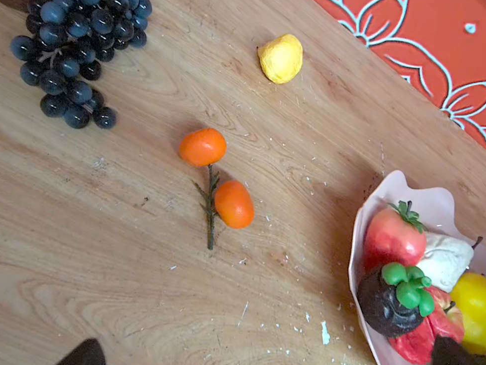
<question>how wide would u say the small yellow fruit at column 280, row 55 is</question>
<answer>About 5.3 centimetres</answer>
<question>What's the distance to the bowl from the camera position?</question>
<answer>About 42.8 centimetres</answer>
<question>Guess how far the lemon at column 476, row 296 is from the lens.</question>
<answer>About 37.1 centimetres</answer>
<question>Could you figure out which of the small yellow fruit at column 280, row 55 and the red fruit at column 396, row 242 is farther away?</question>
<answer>The small yellow fruit</answer>
